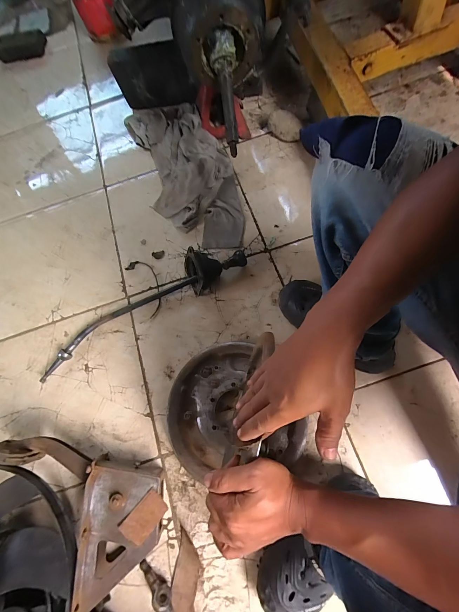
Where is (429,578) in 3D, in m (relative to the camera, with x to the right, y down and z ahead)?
(0.153, 0.209, 0.208)

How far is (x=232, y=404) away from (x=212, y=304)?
0.816ft

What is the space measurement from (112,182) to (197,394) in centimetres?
68.8

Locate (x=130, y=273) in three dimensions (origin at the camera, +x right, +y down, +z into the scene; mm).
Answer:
(-269, -88, 743)

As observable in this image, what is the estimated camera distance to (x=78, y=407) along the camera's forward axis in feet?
2.121

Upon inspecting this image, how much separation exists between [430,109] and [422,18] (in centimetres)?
25.3

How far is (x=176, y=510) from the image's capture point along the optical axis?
569 mm

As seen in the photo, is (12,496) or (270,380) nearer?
(270,380)

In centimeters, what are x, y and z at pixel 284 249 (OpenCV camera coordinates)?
(14.8, -15.2, 73.2)

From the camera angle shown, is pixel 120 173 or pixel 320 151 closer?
pixel 320 151

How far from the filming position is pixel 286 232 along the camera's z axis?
74.4cm

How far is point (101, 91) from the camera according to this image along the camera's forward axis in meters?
0.951

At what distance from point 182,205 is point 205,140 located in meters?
0.210

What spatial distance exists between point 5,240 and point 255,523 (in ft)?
3.107

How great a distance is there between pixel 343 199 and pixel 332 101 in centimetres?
51.6

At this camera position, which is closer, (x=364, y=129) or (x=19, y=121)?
(x=364, y=129)

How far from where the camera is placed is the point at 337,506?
261 millimetres

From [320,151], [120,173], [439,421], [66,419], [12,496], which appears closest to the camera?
[320,151]

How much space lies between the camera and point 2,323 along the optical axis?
71.6cm

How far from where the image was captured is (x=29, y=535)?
0.515m

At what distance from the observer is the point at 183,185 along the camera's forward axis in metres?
0.773

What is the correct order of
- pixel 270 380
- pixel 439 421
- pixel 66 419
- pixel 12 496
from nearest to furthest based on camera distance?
pixel 270 380, pixel 12 496, pixel 439 421, pixel 66 419

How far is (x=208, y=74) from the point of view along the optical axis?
0.571 m
